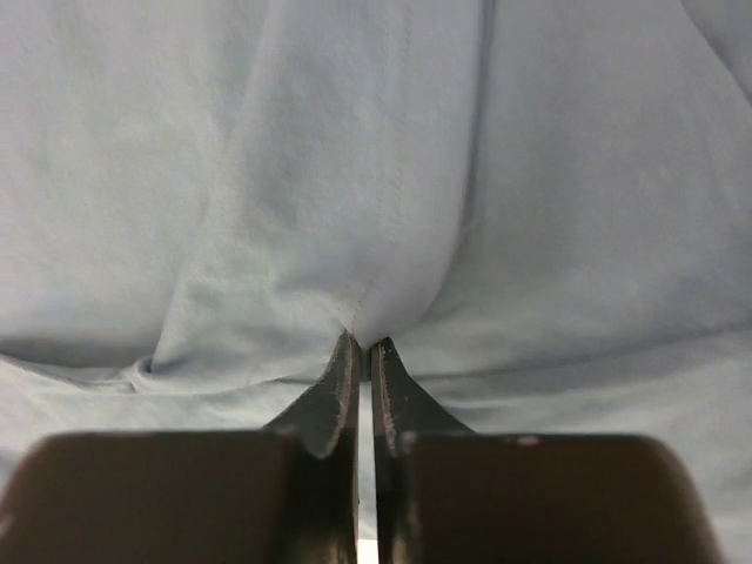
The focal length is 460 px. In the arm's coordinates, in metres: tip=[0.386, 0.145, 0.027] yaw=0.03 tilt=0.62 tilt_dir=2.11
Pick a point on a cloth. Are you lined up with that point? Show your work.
Cloth: at (505, 187)
Where the gripper would land if it went straight down: (381, 329)
Gap right in the image: about 0.039 m
Gap up in the image: about 0.051 m
Image right, in the arm's axes = (cos(yaw), sin(yaw)) = (cos(0.03), sin(0.03)) = (1.000, 0.030)
Image up, in the arm's axes = (-sin(yaw), cos(yaw)) = (-0.030, 1.000)
Move = gap right * image right + gap up * image up = 0.039 * (1.000, 0.030) + 0.051 * (-0.030, 1.000) = (0.037, 0.052) m
Goal = tip + move = (0.386, 0.145) + (0.037, 0.052) = (0.423, 0.197) m
Length of the move = sqrt(0.037^2 + 0.052^2) = 0.064 m
Lined up (within 0.02 m)? 0.064 >= 0.02, so no
